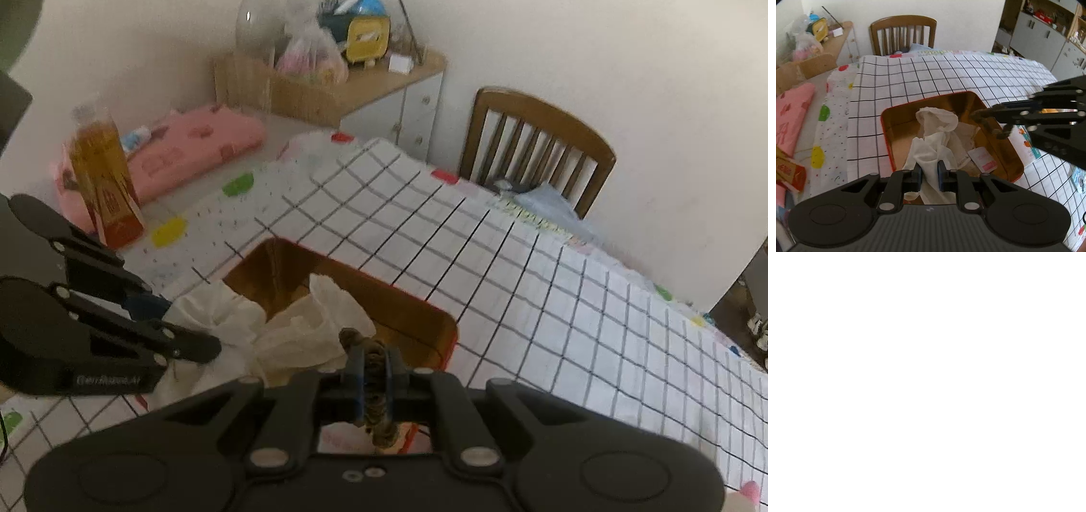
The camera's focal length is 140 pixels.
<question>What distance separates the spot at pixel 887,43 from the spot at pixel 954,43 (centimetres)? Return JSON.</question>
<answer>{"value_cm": 60}</answer>
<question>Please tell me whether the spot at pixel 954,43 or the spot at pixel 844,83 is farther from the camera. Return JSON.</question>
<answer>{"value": "spot at pixel 954,43"}</answer>
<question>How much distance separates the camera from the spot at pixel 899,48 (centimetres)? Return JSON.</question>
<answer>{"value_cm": 96}</answer>
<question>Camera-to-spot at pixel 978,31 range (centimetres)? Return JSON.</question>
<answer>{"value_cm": 107}</answer>
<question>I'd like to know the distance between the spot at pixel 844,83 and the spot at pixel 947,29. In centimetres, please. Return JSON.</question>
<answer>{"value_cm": 102}</answer>
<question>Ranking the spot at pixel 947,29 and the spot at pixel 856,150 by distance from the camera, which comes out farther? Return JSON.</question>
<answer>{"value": "spot at pixel 947,29"}</answer>
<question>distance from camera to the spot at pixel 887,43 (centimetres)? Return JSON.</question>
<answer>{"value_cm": 92}</answer>
